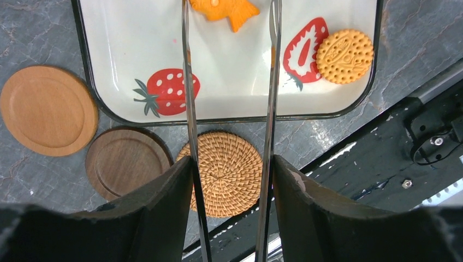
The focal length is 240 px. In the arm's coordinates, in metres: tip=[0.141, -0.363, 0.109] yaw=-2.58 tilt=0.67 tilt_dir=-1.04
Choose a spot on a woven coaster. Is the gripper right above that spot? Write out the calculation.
Woven coaster: at (230, 160)
Going straight down, the gripper lands at: (230, 130)
Error right in the picture ≈ -0.001 m
Error up in the picture ≈ -0.031 m
Picture right, in the arm's axes = (cos(yaw), sin(yaw)) = (cos(-2.58), sin(-2.58)) = (-0.846, -0.533)
Picture up, in the arm's axes = (-sin(yaw), cos(yaw)) = (0.533, -0.846)
Move = error right · picture right + error up · picture up = -0.001 · (-0.846, -0.533) + (-0.031) · (0.533, -0.846) = (-0.016, 0.027) m
Goal = tip + move = (0.141, -0.363) + (-0.016, 0.027) = (0.125, -0.336) m
Distance to move = √((-0.016)² + 0.027²) = 0.031 m
Lined up (within 0.02 m)? 0.031 ≥ 0.02, so no
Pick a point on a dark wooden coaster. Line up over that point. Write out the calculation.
Dark wooden coaster: at (128, 159)
Going straight down, the gripper lands at: (230, 130)
Error right in the picture ≈ -0.107 m
Error up in the picture ≈ -0.029 m
Picture right, in the arm's axes = (cos(yaw), sin(yaw)) = (cos(-2.58), sin(-2.58)) = (-0.846, -0.533)
Picture up, in the arm's axes = (-sin(yaw), cos(yaw)) = (0.533, -0.846)
Move = error right · picture right + error up · picture up = -0.107 · (-0.846, -0.533) + (-0.029) · (0.533, -0.846) = (0.075, 0.082) m
Goal = tip + move = (0.141, -0.363) + (0.075, 0.082) = (0.216, -0.281) m
Distance to move = √(0.075² + 0.082²) = 0.111 m
Lined up to begin with (within 0.02 m)? 0.111 ≥ 0.02, so no
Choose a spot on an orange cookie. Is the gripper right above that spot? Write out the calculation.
Orange cookie: at (344, 54)
Going straight down, the gripper lands at: (230, 130)
Error right in the picture ≈ 0.103 m
Error up in the picture ≈ 0.073 m
Picture right, in the arm's axes = (cos(yaw), sin(yaw)) = (cos(-2.58), sin(-2.58)) = (-0.846, -0.533)
Picture up, in the arm's axes = (-sin(yaw), cos(yaw)) = (0.533, -0.846)
Move = error right · picture right + error up · picture up = 0.103 · (-0.846, -0.533) + 0.073 · (0.533, -0.846) = (-0.048, -0.117) m
Goal = tip + move = (0.141, -0.363) + (-0.048, -0.117) = (0.093, -0.480) m
Distance to move = √((-0.048)² + (-0.117)²) = 0.126 m
Lined up (within 0.02 m)? 0.126 ≥ 0.02, so no
